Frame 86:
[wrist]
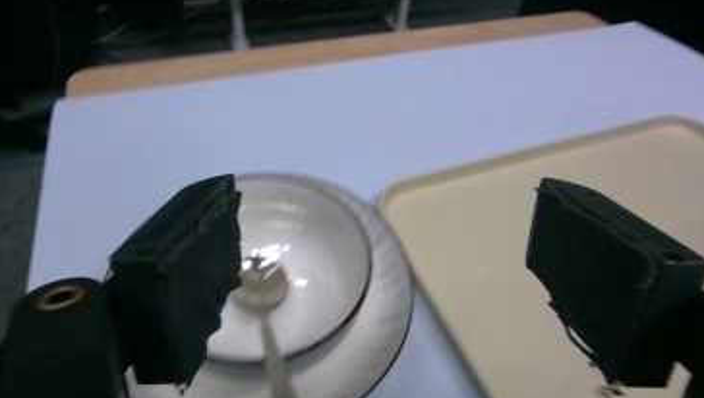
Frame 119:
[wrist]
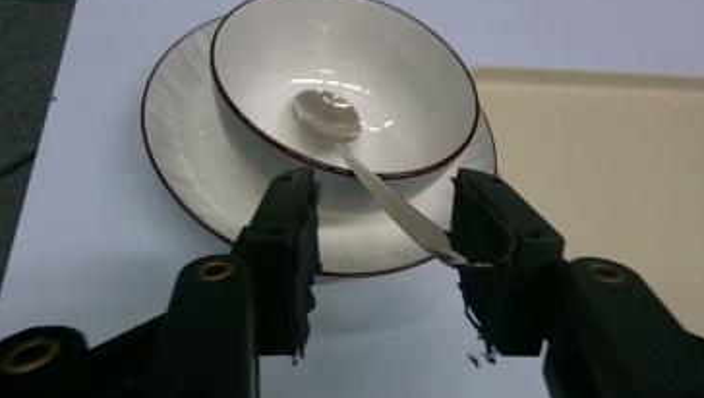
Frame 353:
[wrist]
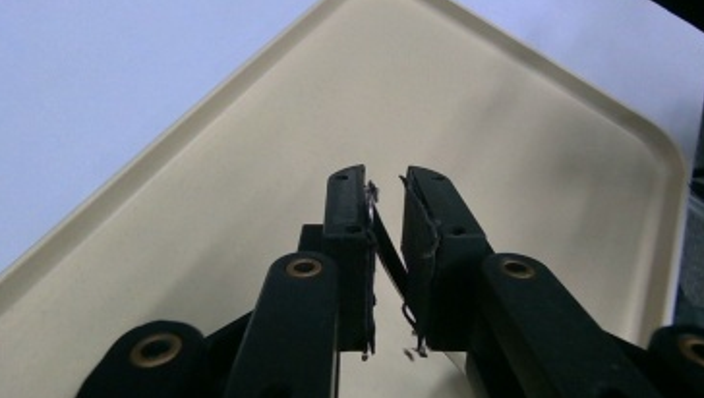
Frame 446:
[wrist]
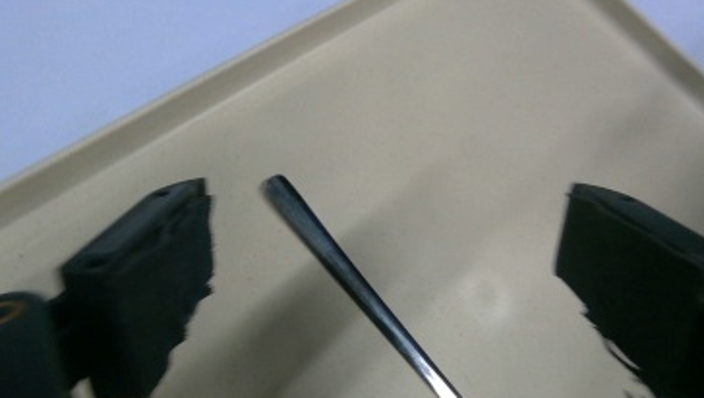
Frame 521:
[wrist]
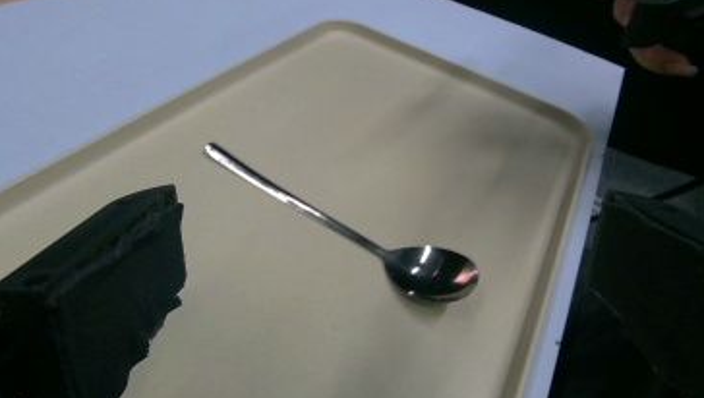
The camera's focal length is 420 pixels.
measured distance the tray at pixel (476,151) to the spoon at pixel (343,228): 14 centimeters
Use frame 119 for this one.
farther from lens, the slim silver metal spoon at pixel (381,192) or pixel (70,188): pixel (70,188)
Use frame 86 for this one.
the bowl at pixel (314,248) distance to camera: 25 centimeters
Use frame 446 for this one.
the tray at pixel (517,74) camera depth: 21 centimeters
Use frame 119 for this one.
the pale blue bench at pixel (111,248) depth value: 18 centimeters
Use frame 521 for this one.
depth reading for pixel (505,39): 48 centimeters
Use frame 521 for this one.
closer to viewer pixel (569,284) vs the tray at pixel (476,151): pixel (569,284)
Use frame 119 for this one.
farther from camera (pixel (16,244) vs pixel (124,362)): pixel (16,244)
